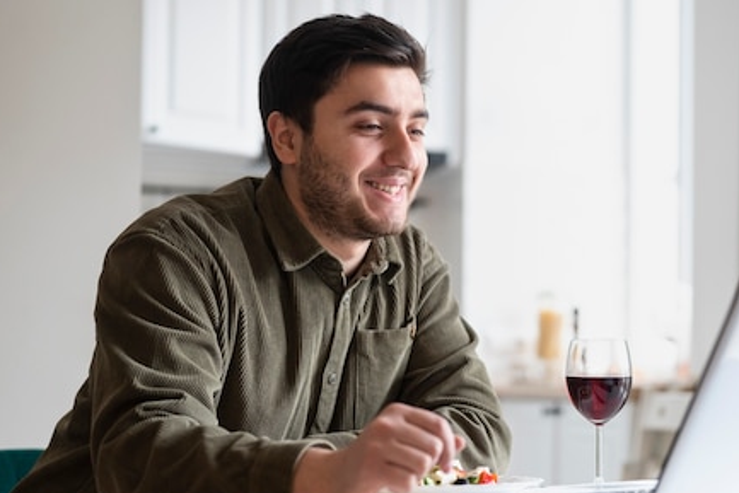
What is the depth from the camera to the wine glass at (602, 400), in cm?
154.1
